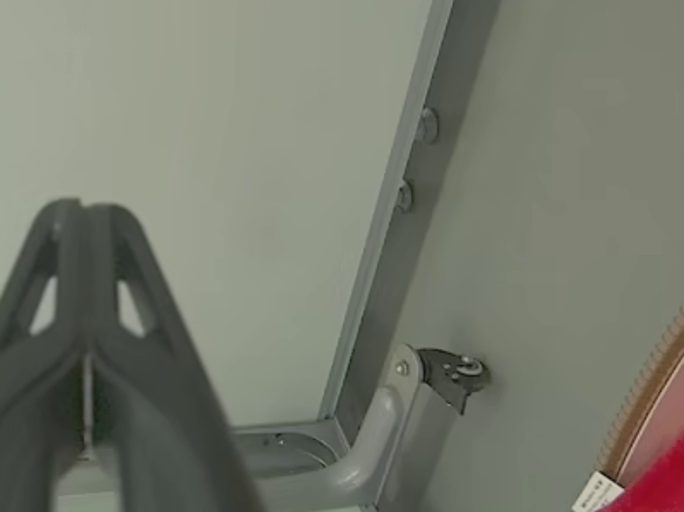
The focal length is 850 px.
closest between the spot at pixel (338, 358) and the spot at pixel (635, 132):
The spot at pixel (635, 132)
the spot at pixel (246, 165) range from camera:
838mm
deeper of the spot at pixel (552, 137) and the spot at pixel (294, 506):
The spot at pixel (294, 506)
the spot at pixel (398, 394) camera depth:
937mm
